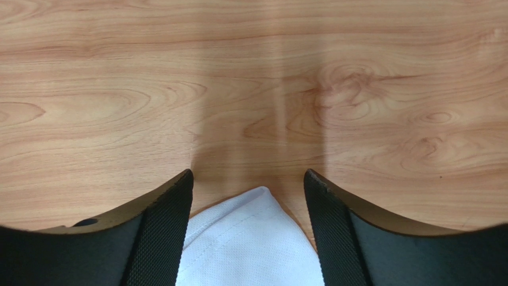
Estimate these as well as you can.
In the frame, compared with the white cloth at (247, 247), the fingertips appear higher.
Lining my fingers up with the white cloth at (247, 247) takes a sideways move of 0.1 centimetres to the left.
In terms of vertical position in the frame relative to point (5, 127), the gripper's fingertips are further down.
